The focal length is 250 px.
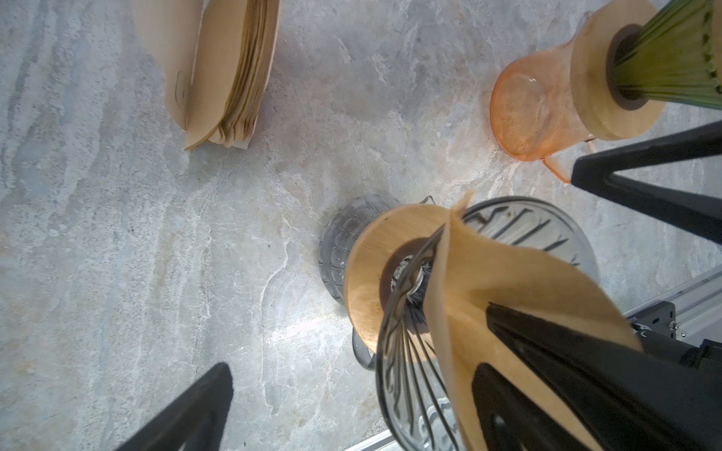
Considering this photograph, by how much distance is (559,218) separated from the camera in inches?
4.08

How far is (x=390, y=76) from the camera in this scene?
0.840 feet

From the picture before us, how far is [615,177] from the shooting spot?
0.13 meters

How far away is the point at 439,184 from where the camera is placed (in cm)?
28.2

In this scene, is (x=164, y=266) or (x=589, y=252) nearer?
(x=589, y=252)

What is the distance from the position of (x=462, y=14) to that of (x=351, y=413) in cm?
42.4

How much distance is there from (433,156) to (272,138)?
6.62 inches

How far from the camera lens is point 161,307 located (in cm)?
22.6

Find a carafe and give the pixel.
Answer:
(339, 241)

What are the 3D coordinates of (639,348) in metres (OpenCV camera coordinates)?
(0.085, 0.033, 0.076)

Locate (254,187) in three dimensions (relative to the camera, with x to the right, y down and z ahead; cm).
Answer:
(-9.3, -3.8, 23.5)

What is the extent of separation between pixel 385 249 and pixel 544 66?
0.23 meters

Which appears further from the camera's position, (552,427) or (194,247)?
(194,247)

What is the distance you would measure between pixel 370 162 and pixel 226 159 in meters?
0.14

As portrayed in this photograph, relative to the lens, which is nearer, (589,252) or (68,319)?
(589,252)

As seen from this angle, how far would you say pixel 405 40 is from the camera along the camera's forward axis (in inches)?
10.09

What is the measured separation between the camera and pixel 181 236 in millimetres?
224

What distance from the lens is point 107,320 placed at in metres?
0.22

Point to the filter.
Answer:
(519, 281)
